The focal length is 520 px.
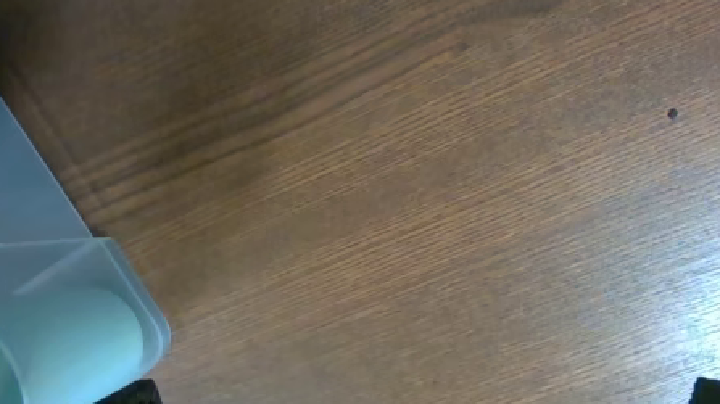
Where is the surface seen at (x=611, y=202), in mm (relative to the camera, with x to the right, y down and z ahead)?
(125, 0, 248)

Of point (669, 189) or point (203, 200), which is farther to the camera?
point (203, 200)

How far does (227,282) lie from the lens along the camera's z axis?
29.3 centimetres

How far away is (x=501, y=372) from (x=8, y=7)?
0.329m

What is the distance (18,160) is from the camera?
12.28 inches

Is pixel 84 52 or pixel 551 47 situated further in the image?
pixel 84 52

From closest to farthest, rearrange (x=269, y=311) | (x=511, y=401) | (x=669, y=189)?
(x=669, y=189)
(x=511, y=401)
(x=269, y=311)

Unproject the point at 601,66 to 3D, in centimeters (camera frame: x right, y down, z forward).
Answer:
(11.7, -6.6, 24.4)

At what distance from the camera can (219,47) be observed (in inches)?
11.11

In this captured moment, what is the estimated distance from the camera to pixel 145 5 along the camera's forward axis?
11.36 inches

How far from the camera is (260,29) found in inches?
10.91

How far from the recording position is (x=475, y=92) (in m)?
0.257

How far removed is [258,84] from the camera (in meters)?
0.280

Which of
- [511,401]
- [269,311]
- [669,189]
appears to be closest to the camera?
[669,189]

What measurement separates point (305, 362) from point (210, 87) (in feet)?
0.511

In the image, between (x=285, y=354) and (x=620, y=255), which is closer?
(x=620, y=255)

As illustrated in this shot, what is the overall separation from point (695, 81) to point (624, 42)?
3.9 centimetres

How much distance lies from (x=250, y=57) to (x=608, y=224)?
20.1 centimetres

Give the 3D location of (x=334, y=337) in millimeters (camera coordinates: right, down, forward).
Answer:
(-13, 73, 283)

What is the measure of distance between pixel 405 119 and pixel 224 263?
12.5 cm

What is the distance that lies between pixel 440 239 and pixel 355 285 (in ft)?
0.170

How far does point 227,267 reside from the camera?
0.958 ft

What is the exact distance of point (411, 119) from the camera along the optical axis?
265 mm
